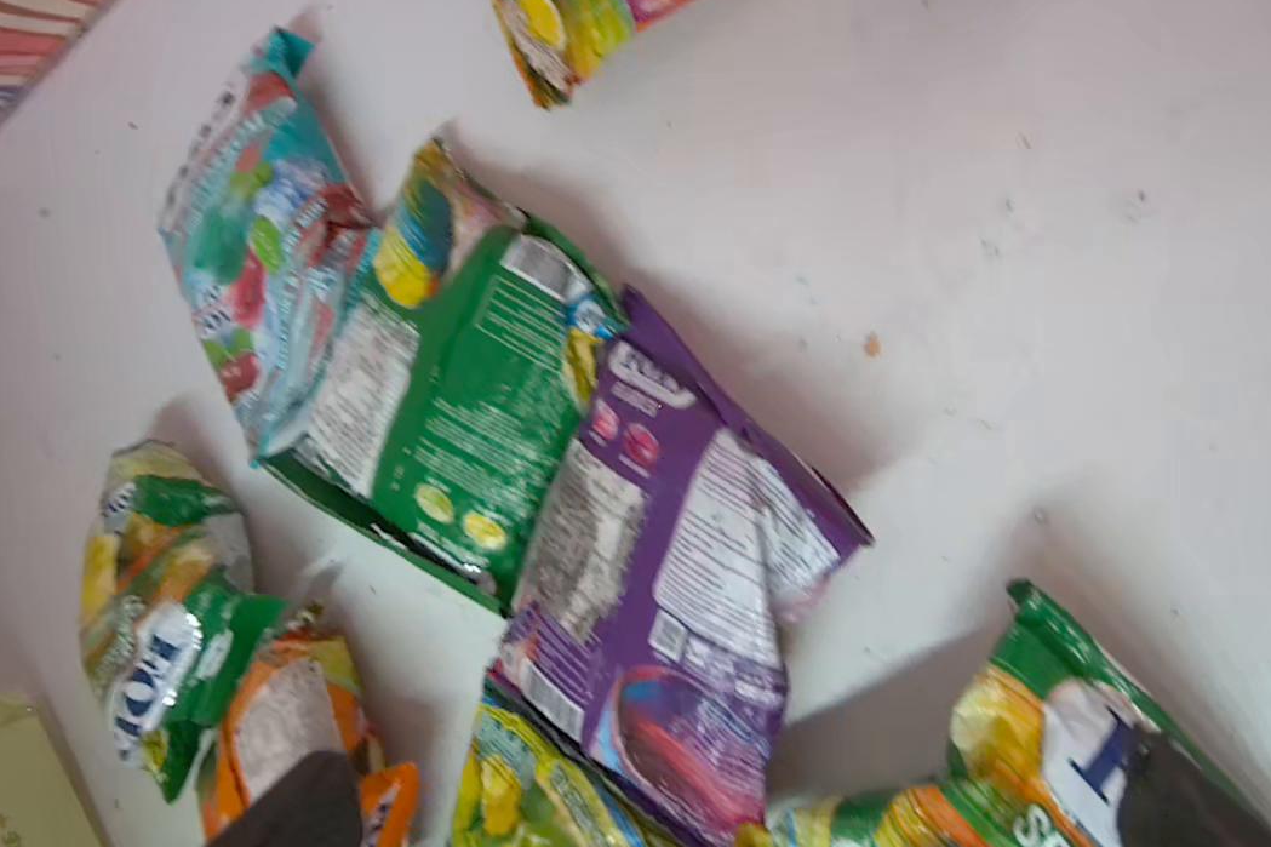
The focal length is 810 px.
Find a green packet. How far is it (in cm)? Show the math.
Pixel: (477, 325)
Opposite edges: (380, 541), (538, 220)
Span in the image = sqrt((538 - 380)^2 + (541 - 220)^2) = 358 px
Actual span ≈ 14.7 cm
Distance from the camera = focal length * actual span / span in the image = 810 * 14.7 / 358 = 33.3 cm
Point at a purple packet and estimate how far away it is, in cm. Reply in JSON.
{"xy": [696, 537], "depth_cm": 27.3}
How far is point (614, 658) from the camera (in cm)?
28.7
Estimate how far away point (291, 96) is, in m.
0.388
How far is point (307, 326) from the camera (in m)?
0.379
